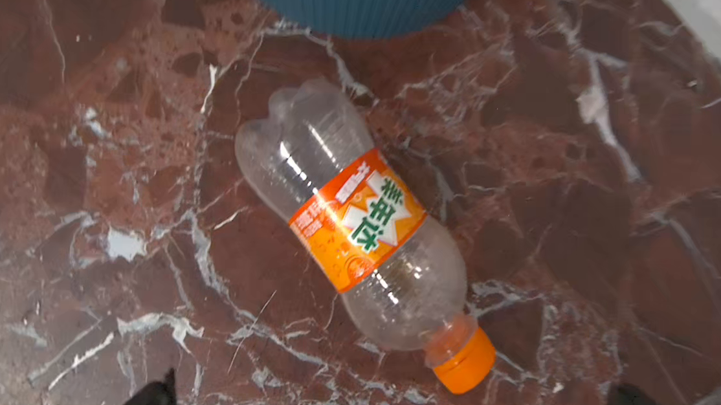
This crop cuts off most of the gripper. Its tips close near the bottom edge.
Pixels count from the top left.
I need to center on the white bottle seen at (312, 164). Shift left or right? left
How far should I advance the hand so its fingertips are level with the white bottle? around 0.112 m
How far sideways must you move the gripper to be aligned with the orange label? left 0.007 m
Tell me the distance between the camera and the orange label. around 0.194 m
